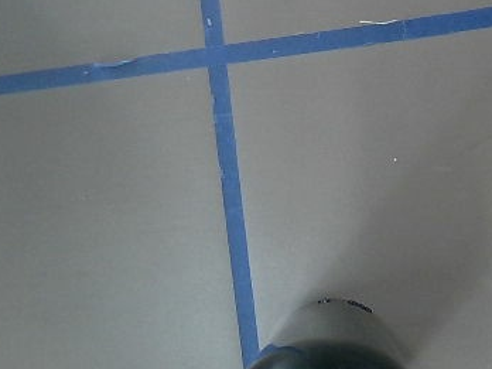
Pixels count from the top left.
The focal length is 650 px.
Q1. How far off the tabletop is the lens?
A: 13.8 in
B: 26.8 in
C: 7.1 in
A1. A

